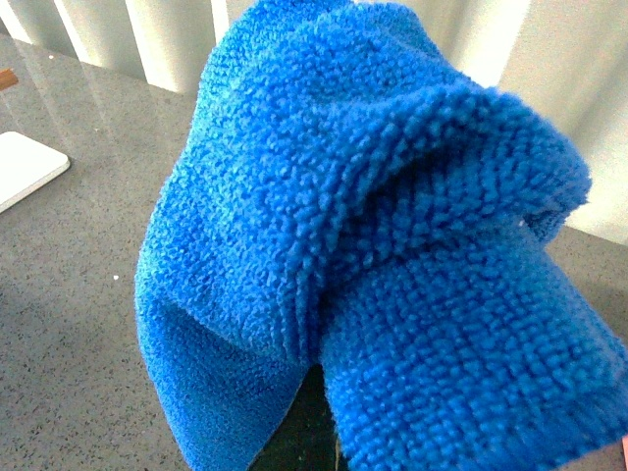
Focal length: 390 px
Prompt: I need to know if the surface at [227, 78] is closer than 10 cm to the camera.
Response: yep

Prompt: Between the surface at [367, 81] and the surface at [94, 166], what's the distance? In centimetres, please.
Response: Around 50.2 cm, point to point.

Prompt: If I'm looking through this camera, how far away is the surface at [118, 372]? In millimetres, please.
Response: The surface at [118, 372] sits about 302 mm away.

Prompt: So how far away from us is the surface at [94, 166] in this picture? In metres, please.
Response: I'd estimate 0.476 m.

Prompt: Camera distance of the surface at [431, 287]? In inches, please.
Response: It's 2.3 in away.

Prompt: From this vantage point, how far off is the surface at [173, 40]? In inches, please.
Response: 21.9 in or so.

